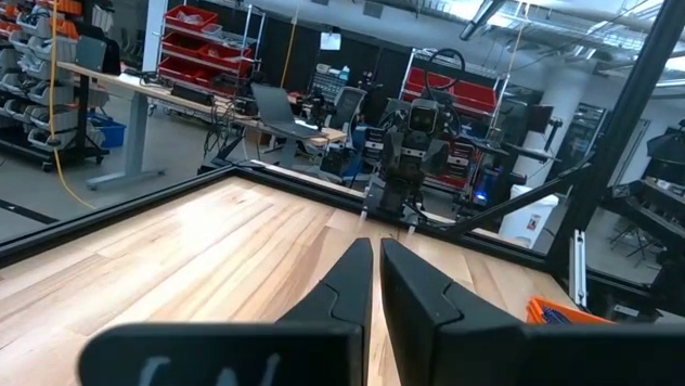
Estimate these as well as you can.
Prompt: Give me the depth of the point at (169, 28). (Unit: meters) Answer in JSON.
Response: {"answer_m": 4.708}

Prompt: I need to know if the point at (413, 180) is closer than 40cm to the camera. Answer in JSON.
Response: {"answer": false}

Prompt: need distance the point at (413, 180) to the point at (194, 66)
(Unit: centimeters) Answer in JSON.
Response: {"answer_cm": 496.3}

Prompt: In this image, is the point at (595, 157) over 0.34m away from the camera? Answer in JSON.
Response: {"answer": true}

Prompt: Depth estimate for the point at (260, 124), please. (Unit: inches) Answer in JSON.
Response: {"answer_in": 84.7}

